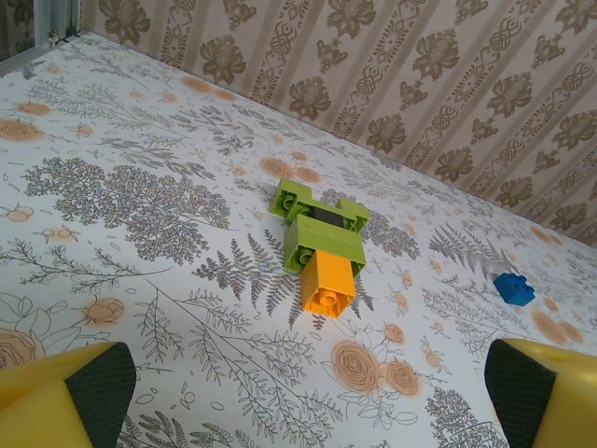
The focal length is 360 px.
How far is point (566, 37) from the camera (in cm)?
50.9
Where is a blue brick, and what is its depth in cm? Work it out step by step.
Position in the image: (515, 291)
Endpoints: (504, 273), (525, 304)
Apparent size = √((525 - 504)² + (304 - 273)²) = 37 px
Real size ≈ 4.3 cm
Distance = focal length × real size / apparent size = 360 × 4.3 / 37 = 41.8 cm
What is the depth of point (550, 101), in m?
0.566
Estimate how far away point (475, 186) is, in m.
0.669
